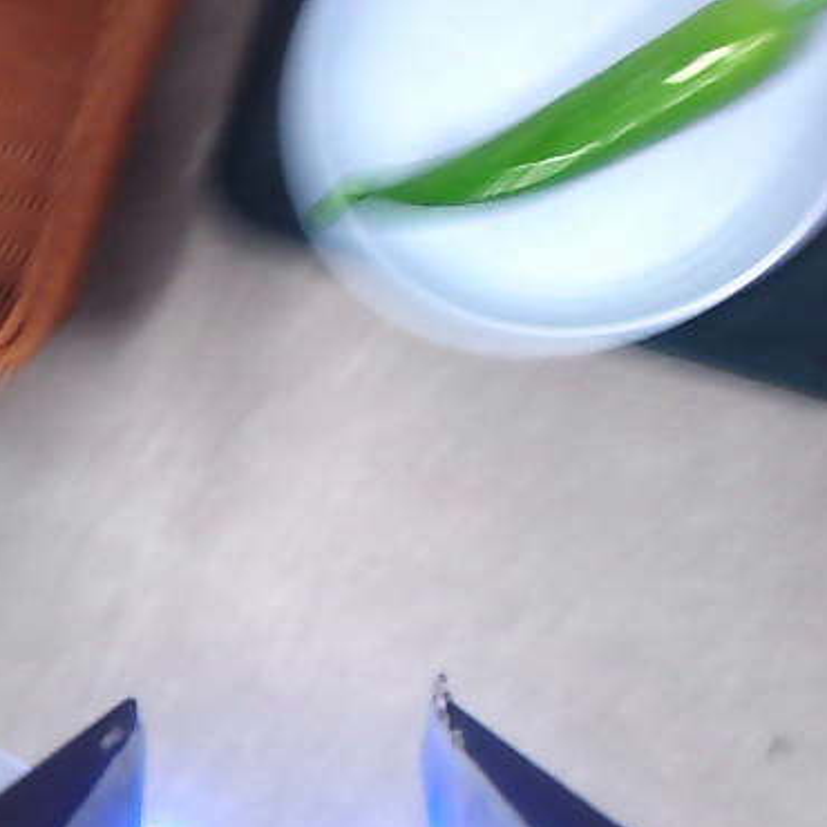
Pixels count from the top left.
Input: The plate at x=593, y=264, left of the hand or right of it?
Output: right
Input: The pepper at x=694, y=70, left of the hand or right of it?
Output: right
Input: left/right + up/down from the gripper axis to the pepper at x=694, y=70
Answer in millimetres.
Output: right: 132 millimetres, up: 93 millimetres
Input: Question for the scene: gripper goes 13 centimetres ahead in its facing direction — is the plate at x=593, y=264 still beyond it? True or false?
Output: true
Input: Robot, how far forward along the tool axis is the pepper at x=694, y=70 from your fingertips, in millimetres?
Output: about 257 millimetres
